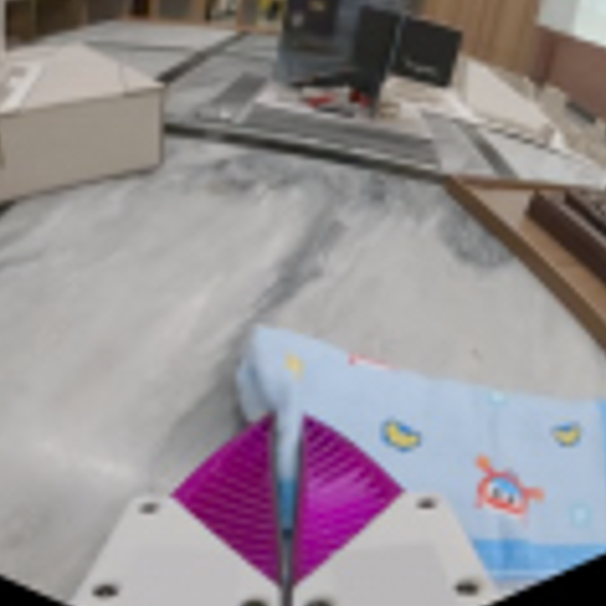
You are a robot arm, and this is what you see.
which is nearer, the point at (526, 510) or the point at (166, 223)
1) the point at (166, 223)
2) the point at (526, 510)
2)
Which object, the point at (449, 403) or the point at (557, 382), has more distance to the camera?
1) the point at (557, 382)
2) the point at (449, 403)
1)
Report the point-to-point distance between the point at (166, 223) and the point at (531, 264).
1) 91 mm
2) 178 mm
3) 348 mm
3)
